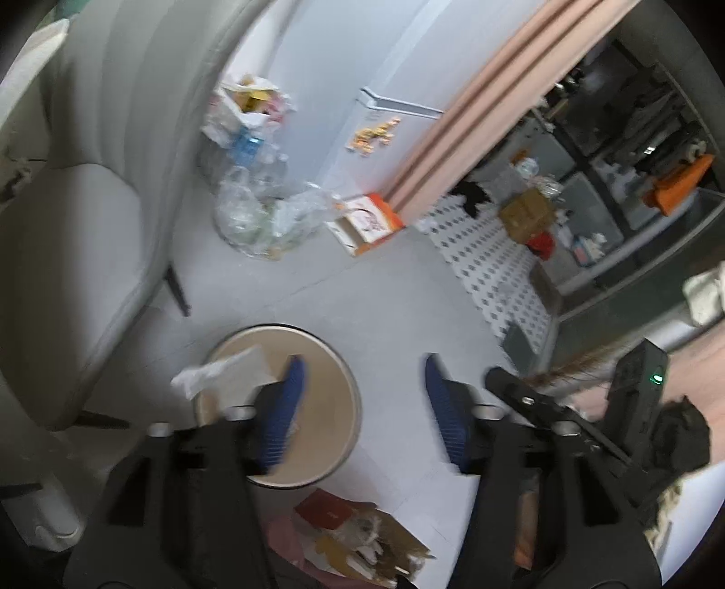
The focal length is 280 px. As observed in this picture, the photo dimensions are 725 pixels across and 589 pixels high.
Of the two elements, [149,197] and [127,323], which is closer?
[149,197]

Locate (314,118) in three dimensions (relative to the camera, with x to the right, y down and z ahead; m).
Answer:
(-0.152, -0.546, 0.760)

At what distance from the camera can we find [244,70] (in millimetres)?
732

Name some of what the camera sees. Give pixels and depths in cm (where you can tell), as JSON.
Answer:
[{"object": "round beige trash bin", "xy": [317, 358], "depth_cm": 43.9}, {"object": "white crumpled tissue", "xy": [218, 374]}]

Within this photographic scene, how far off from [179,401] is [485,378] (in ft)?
2.424

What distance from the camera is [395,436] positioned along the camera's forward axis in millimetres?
845

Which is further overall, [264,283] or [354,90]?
[264,283]

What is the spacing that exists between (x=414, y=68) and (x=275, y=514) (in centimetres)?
126.4

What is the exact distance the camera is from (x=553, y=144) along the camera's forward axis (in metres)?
1.837

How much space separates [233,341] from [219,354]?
0.092ft

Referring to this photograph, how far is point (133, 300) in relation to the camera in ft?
0.942

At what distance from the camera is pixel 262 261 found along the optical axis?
2.933 feet

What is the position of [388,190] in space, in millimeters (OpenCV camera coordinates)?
(119, -454, 1210)

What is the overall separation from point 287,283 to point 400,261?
54.5 cm

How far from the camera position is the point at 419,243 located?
1372mm

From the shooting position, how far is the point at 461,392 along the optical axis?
0.312 feet

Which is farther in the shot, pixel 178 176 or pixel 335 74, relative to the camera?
pixel 335 74

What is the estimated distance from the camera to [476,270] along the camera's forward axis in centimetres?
153.9
